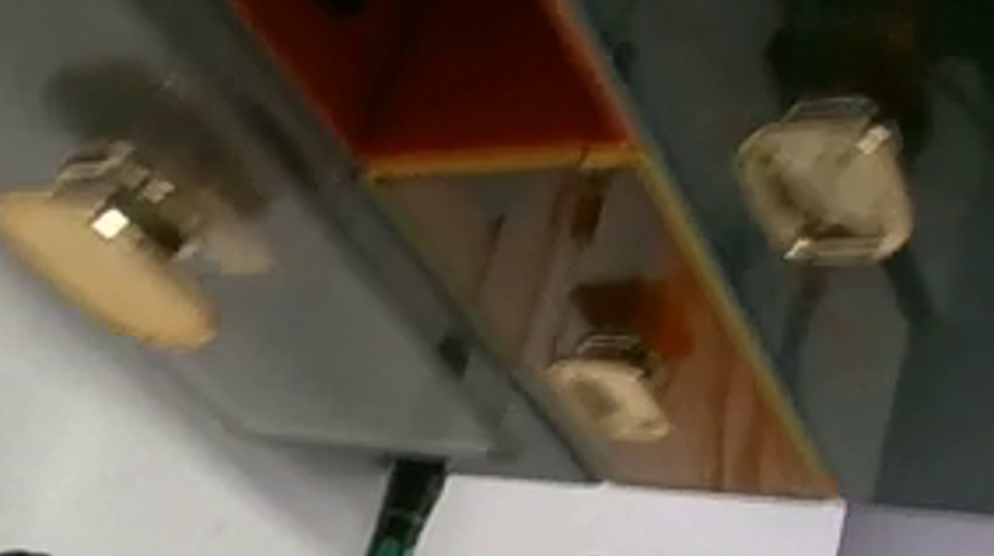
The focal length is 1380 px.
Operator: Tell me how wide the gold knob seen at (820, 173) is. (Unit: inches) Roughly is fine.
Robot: approx. 1 inch
